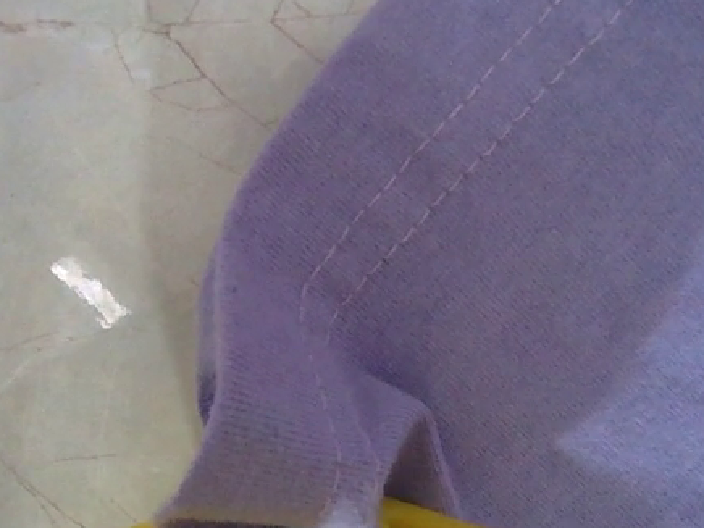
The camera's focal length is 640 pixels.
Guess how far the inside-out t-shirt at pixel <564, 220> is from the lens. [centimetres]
8.2cm
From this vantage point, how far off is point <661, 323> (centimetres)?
8.4cm
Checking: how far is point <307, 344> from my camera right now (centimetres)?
7.9cm
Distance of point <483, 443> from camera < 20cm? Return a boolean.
True
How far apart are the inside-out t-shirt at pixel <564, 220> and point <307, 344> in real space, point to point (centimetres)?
3.6cm
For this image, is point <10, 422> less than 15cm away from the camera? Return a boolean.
True
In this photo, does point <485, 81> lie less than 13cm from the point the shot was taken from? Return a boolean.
True
